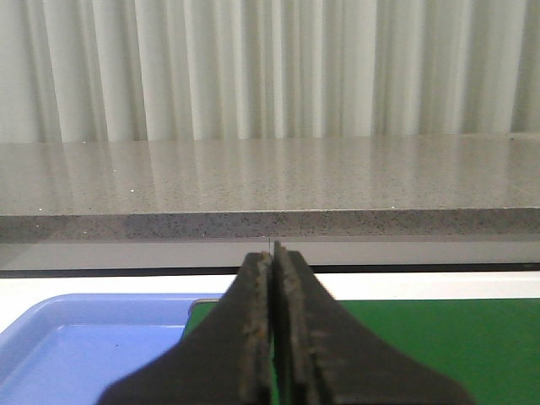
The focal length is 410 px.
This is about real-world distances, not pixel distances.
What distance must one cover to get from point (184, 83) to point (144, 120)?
0.152 metres

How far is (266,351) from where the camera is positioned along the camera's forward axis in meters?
0.078

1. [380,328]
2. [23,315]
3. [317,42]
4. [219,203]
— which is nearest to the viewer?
[380,328]

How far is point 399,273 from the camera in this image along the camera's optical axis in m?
0.588

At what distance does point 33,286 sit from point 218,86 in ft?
2.190

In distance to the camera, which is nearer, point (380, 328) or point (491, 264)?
point (380, 328)

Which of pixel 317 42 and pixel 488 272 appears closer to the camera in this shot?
pixel 488 272

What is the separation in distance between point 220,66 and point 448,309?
856 millimetres

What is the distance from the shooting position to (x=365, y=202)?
59.4cm

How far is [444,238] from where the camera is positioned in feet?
1.884

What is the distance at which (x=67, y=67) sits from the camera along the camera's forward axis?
1.087 meters

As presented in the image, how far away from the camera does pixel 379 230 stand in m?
0.574

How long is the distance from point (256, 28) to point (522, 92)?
0.678 m

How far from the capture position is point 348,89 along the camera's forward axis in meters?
1.051

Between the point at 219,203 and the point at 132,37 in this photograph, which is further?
the point at 132,37

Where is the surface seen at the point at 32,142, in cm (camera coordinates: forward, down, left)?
(114.3, -11.4, 65.2)

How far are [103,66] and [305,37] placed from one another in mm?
522

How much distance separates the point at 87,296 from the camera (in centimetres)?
49.3

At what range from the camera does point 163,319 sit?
0.480 metres

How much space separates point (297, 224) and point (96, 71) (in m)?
0.809

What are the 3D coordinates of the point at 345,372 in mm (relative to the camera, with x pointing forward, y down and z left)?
(63, 29, -11)

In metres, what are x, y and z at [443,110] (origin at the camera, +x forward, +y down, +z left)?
(1.043, -0.184, -0.433)

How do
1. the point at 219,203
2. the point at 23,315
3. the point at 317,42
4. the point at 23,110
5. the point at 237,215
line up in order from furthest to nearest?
1. the point at 23,110
2. the point at 317,42
3. the point at 219,203
4. the point at 237,215
5. the point at 23,315
